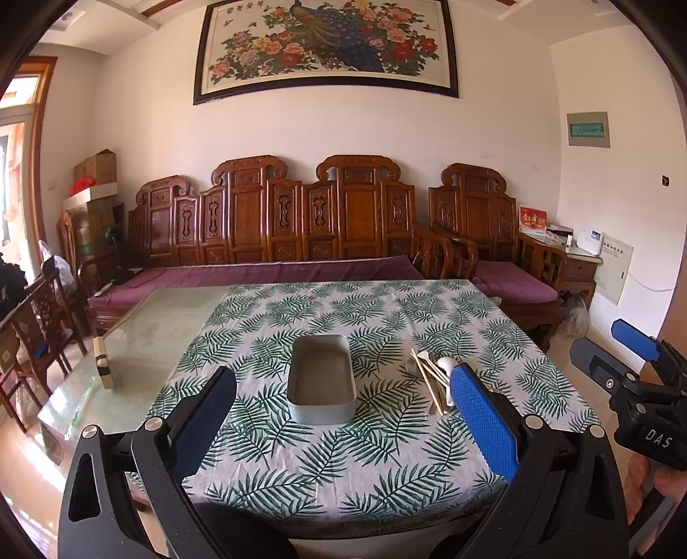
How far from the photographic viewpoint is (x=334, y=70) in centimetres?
124.3

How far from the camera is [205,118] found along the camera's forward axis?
1.330 metres

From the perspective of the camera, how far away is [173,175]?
1469 mm

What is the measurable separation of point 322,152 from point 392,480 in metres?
1.665

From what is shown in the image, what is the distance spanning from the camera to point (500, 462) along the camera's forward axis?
0.063 m

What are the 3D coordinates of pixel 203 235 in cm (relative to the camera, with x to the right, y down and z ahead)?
(-93.3, -38.2, 155.9)

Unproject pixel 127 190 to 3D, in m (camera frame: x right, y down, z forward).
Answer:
(-1.711, -0.813, 1.456)

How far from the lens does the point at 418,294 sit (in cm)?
90.2

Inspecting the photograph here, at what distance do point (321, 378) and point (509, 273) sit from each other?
1.369 meters

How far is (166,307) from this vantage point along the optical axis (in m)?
0.812

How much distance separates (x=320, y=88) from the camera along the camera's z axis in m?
1.310

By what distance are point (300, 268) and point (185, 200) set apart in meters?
0.985

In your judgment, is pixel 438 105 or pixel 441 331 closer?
pixel 441 331

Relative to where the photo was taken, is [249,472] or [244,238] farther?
[244,238]

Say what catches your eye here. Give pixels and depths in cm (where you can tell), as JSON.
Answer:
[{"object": "framed peacock painting", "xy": [326, 43]}, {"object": "dark band", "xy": [104, 373]}, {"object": "leaf-print tablecloth", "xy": [344, 456], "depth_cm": 36.5}, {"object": "glass-topped table", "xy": [142, 340]}, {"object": "grey metal tray", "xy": [321, 381], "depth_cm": 52.9}]

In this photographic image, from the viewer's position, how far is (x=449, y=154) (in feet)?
4.886

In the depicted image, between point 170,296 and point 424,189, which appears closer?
point 170,296

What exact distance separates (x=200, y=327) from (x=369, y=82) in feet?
5.452
